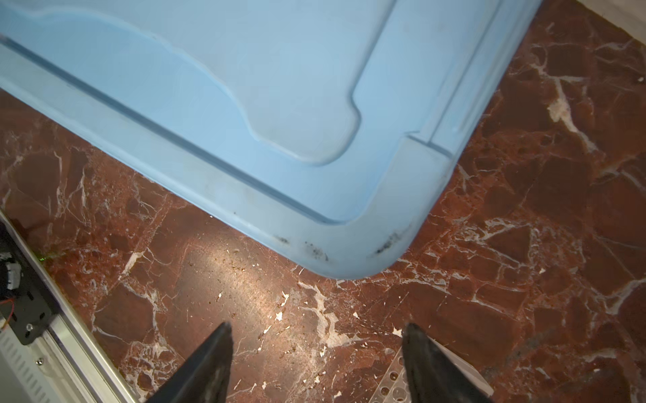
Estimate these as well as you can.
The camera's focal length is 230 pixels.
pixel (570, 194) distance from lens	0.244 meters
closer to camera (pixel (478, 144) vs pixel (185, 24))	pixel (185, 24)
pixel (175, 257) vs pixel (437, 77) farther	pixel (175, 257)
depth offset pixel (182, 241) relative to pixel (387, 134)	0.212 meters
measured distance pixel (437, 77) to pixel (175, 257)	0.347 meters
